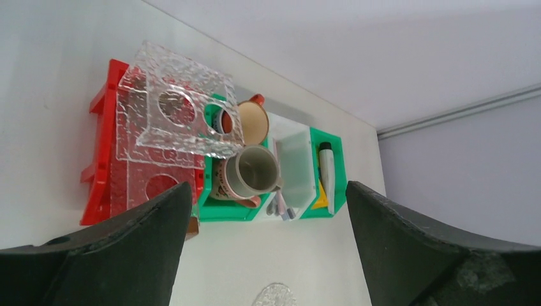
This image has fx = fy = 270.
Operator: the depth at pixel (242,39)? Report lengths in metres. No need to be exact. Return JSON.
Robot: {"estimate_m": 0.53}
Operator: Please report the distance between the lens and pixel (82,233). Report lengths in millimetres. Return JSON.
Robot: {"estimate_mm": 82}
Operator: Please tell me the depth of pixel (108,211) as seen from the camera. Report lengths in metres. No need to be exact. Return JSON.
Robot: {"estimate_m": 0.28}
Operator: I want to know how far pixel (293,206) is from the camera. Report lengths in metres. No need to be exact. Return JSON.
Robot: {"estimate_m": 0.53}
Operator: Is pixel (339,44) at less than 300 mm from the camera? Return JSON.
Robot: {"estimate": false}
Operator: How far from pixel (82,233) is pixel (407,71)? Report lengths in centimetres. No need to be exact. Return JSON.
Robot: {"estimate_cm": 72}
